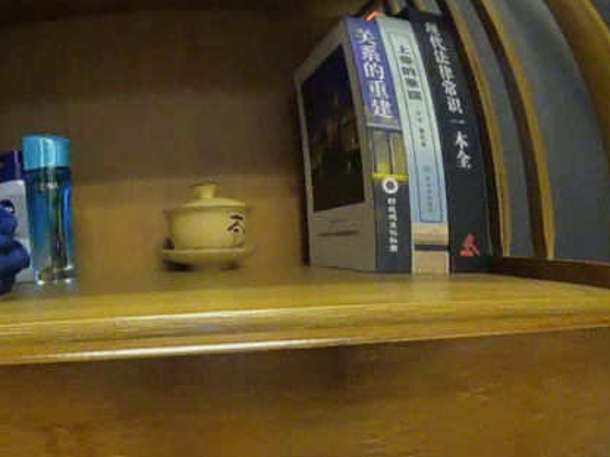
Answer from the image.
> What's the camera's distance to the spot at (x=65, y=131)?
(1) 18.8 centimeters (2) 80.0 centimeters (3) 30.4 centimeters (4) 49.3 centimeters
(4)
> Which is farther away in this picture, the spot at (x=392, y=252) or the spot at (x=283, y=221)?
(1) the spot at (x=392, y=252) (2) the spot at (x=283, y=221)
(2)
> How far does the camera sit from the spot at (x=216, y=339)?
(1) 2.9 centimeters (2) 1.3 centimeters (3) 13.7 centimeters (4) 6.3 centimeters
(3)
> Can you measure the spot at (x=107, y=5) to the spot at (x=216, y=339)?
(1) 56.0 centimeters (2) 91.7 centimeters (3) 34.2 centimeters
(1)
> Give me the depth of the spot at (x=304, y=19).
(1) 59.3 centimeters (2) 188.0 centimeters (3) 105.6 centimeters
(1)
